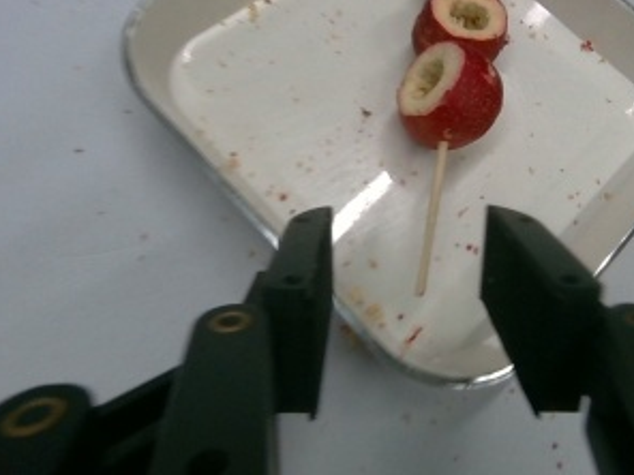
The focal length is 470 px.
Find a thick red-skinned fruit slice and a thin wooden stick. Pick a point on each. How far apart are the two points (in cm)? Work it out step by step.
Thick red-skinned fruit slice: pixel (448, 90), depth ≈ 12.8 cm
Thin wooden stick: pixel (444, 144), depth ≈ 13.4 cm
Difference in the image plane ≈ 1.4 cm
Depth difference = 13.4 - 12.8 = 0.6 cm
Total distance = √(difference in the image plane² + depth difference²) = √(1.4² + 0.6²) = 1.5 cm
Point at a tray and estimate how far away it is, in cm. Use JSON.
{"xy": [266, 43], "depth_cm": 15.8}
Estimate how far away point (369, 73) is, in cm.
15.8
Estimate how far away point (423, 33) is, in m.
0.147
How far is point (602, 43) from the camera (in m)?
0.174
